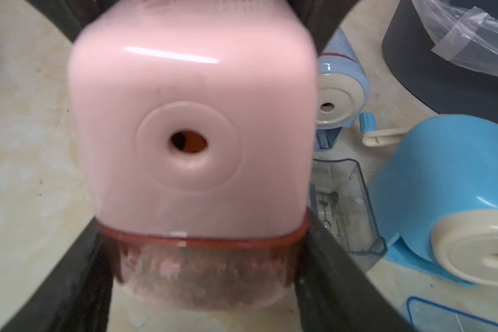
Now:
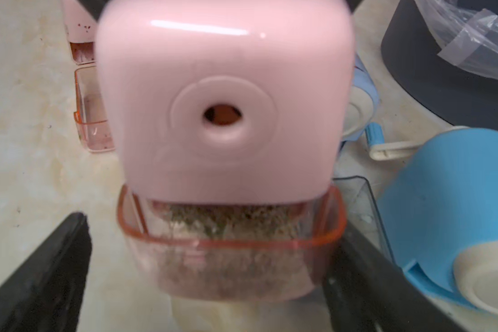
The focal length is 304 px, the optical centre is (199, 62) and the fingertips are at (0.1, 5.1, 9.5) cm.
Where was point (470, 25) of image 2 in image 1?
[461, 22]
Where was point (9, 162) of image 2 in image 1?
[32, 140]
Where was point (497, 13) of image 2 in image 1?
[487, 10]
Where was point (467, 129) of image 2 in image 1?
[448, 115]
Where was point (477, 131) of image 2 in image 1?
[456, 117]
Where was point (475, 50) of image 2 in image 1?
[465, 45]
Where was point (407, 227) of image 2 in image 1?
[393, 206]
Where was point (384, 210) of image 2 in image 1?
[372, 192]
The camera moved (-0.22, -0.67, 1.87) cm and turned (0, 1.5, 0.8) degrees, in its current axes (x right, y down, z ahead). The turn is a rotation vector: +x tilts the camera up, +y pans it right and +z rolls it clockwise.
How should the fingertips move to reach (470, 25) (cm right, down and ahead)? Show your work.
Match in image 1: (461, 22)
Lens distortion: small
Without the rotation = (461, 22) rotated by (0, -1.5, -0.8) degrees = (447, 19)
Shift in x = 447 - 470 = -23 px
Pixels from centre = 447 - 199 = 248 px
Depth = (focal length * move right - pixels from centre * move ahead) / shift = (304 * (-0.22) - 248 * 1.87) / (-23) = (-66.88 - 463.76) / (-23) = -530.64 / (-23) = 23.1 cm
Right of the camera ~ 20.6 cm
Down from the camera ~ -2.6 cm
From the fingertips = (right, down, depth) - fingertips = (20.6, -2.6, 23.1) - (0.1, 5.1, 9.5) = (20.5, -7.7, 13.6) cm
Would closing now pinch that exact spot? no
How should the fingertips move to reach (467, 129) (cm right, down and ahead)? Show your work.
Match in image 1: (448, 115)
Lens distortion: small
Without the rotation = (448, 115) rotated by (0, -1.5, -0.8) degrees = (436, 111)
Shift in x = 436 - 467 = -31 px
Pixels from centre = 436 - 199 = 237 px
Depth = (focal length * move right - pixels from centre * move ahead) / shift = (304 * (-0.22) - 237 * 1.87) / (-31) = (-66.88 - 443.19) / (-31) = -510.07 / (-31) = 16.5 cm
Right of the camera ~ 14.6 cm
Down from the camera ~ 3.4 cm
From the fingertips = (right, down, depth) - fingertips = (14.6, 3.4, 16.5) - (0.1, 5.1, 9.5) = (14.5, -1.7, 7.0) cm
Would closing now pinch that exact spot? no
